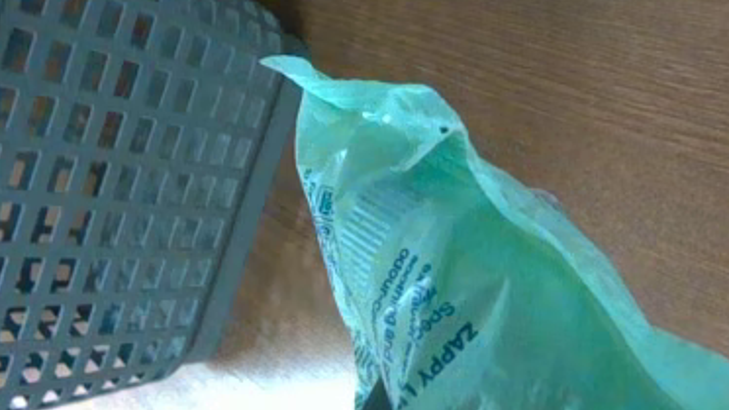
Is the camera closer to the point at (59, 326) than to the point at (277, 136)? yes
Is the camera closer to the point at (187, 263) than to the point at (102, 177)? no
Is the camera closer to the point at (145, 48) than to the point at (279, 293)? yes
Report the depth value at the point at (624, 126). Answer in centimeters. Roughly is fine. Estimated at 38 cm.
